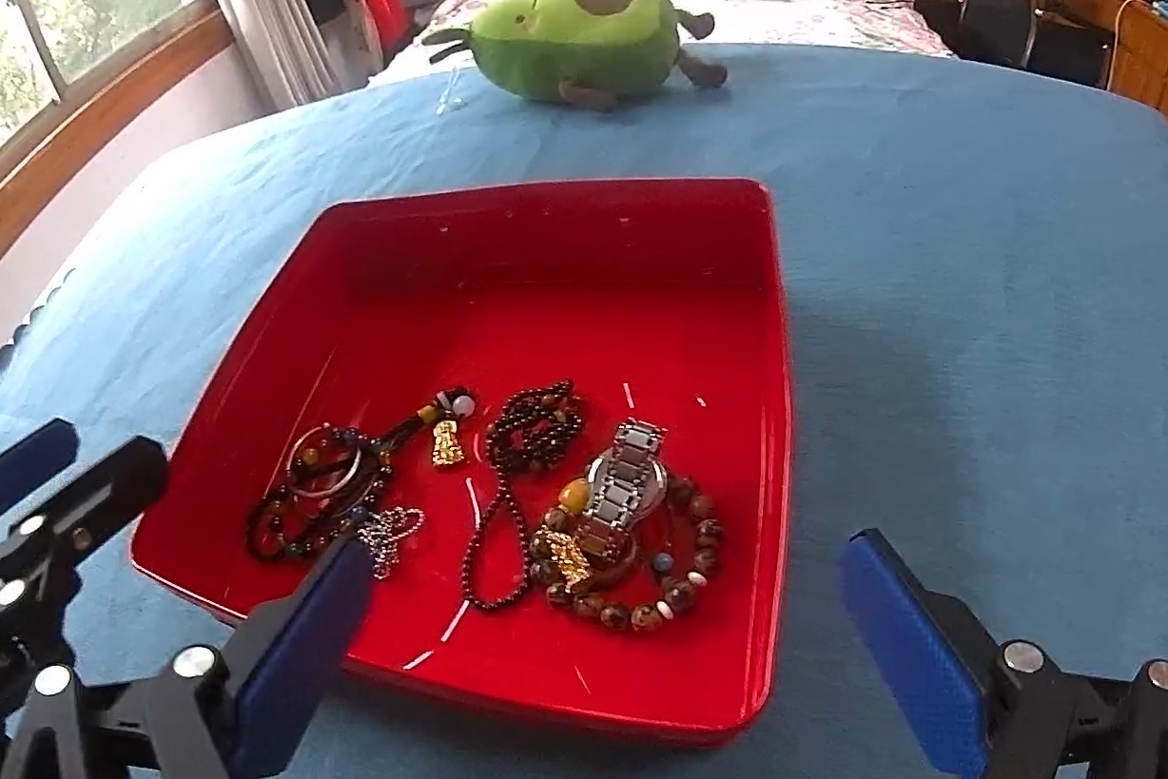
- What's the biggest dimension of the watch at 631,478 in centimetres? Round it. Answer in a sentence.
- I'd put the watch at 631,478 at 5 centimetres.
